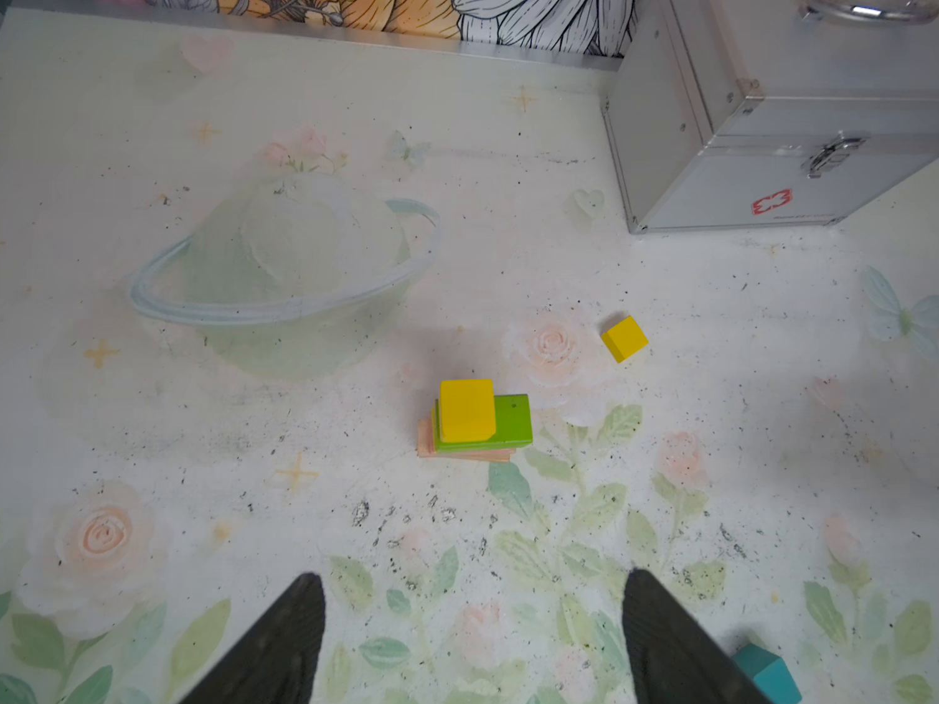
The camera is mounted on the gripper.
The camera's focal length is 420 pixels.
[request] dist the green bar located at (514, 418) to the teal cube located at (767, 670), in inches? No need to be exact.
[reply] 11 inches
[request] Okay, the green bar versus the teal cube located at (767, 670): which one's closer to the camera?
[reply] the green bar
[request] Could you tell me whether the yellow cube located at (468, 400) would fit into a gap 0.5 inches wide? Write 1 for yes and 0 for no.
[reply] 0
